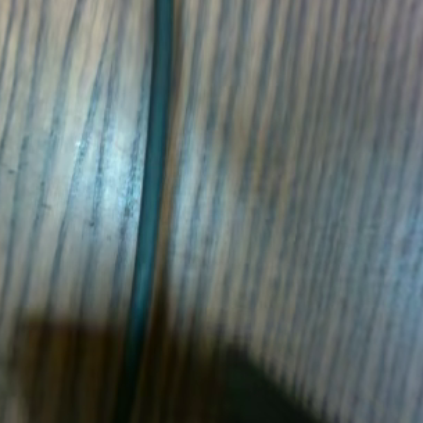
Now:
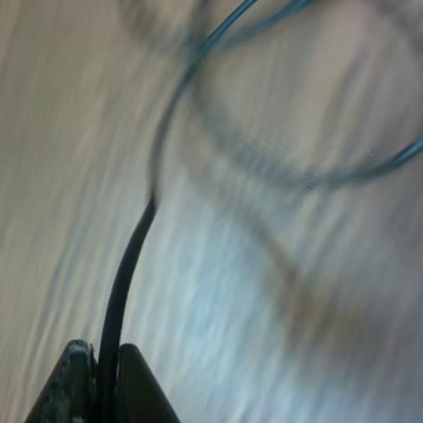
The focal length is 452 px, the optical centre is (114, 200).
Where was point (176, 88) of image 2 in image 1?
out of view
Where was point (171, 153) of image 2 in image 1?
out of view
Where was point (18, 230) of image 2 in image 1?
out of view
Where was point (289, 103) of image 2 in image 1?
out of view
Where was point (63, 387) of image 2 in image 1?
on the gripper
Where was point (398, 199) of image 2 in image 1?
out of view
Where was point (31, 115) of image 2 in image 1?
out of view
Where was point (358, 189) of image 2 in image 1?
out of view
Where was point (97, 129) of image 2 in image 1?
out of view
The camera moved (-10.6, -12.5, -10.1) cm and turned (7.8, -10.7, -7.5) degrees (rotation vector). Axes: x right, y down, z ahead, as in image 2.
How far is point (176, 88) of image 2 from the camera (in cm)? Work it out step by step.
Match in image 1: out of view, so can't triangulate
Estimated depth ≈ 26.5 cm
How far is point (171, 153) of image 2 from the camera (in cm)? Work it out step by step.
Match in image 1: out of view, so can't triangulate
Estimated depth ≈ 26.1 cm
